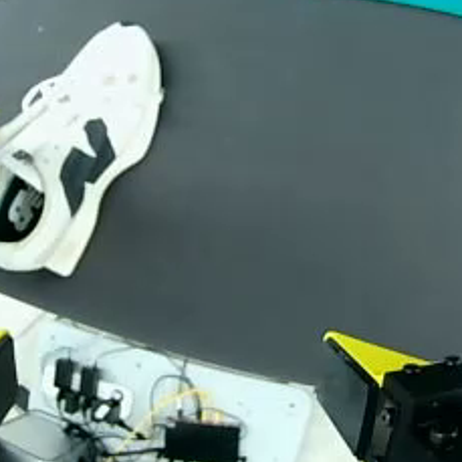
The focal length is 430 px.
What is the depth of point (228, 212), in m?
0.42
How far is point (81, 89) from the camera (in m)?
0.41
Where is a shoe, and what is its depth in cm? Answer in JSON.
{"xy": [83, 126], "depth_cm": 40.5}
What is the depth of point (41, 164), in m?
0.37
